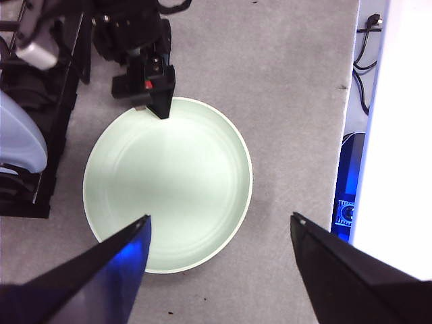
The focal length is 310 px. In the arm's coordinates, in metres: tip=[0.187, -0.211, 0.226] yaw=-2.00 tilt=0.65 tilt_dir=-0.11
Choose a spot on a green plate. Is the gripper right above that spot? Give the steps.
Green plate: at (169, 183)
Where the gripper would land: (268, 235)
Error right in the image ≈ -0.114 m
Error up in the image ≈ 0.061 m
Image right, in the arm's axes = (cos(yaw), sin(yaw)) = (cos(-2.00), sin(-2.00)) = (-0.416, -0.909)
Image up, in the arm's axes = (-sin(yaw), cos(yaw)) = (0.909, -0.416)
Move = error right × image right + error up × image up = -0.114 × (-0.416, -0.909) + 0.061 × (0.909, -0.416) = (0.103, 0.078) m
Goal = tip + move = (0.187, -0.211) + (0.103, 0.078) = (0.290, -0.133) m
Length of the move = √(0.103² + 0.078²) = 0.129 m
Lined up (within 0.02 m)? 0.129 ≥ 0.02, so no
